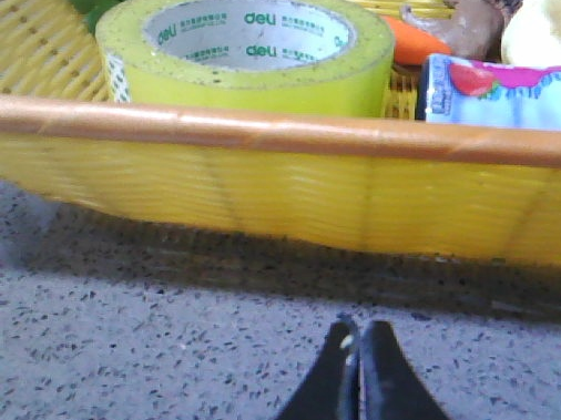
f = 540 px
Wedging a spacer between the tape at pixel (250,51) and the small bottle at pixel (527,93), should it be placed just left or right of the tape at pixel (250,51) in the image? right
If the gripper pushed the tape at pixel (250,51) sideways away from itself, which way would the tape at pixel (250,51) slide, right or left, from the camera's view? left
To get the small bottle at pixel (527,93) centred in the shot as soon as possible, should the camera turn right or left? right
